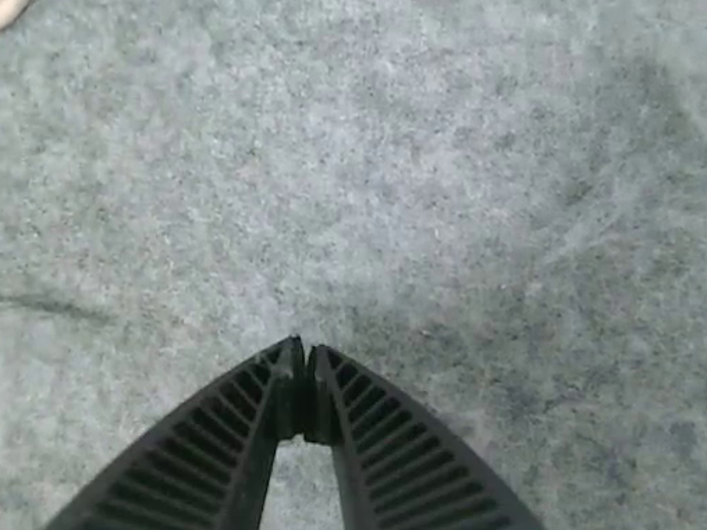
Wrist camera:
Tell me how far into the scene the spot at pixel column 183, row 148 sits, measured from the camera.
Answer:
Approximately 16.3 cm
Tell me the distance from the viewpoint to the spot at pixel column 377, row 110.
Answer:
Approximately 16.5 cm
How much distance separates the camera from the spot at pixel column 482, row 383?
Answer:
Approximately 15.1 cm
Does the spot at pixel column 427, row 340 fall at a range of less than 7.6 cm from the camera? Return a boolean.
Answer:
False
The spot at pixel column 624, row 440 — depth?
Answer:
Approximately 14.9 cm
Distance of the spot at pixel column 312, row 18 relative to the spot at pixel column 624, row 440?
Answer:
Approximately 13.3 cm
